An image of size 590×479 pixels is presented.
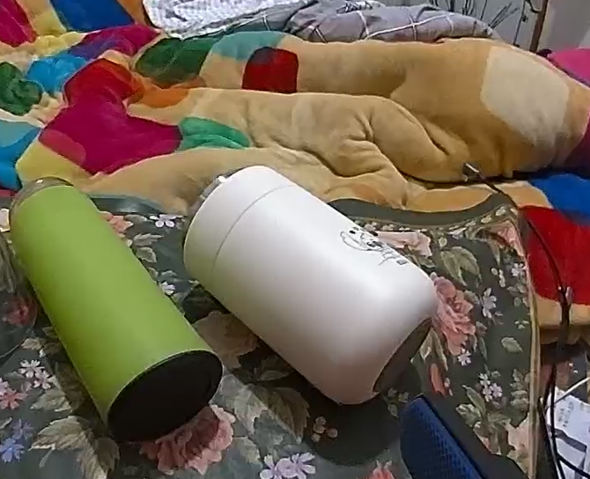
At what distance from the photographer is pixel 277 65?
2.542 ft

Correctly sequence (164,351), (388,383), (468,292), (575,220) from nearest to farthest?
(164,351), (388,383), (468,292), (575,220)

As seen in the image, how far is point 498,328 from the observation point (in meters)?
0.426

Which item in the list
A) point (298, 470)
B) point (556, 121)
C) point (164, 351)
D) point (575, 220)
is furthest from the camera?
point (556, 121)

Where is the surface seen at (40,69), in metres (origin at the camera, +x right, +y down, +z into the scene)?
(-0.406, -0.286, 0.795)

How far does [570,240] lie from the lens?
57.5 centimetres

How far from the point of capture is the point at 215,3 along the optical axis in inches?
39.42

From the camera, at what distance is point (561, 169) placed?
0.679 meters

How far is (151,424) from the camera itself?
0.261 meters

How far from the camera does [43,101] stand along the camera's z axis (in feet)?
2.467

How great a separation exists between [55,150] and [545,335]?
0.595 metres

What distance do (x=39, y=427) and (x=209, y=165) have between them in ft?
1.259

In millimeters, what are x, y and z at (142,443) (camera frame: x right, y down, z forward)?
(-78, 110, 269)

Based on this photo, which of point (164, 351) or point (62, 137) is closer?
point (164, 351)

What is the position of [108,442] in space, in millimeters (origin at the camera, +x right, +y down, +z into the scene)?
(-97, 111, 267)

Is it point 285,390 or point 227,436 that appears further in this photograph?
point 285,390

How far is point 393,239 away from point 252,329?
0.616 feet

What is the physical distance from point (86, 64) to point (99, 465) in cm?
66.0

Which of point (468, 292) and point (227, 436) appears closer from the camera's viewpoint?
point (227, 436)

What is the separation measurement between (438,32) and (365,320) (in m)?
0.684

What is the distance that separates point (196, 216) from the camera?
307 mm

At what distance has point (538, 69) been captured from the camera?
0.657 metres

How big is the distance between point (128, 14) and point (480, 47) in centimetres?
68.4
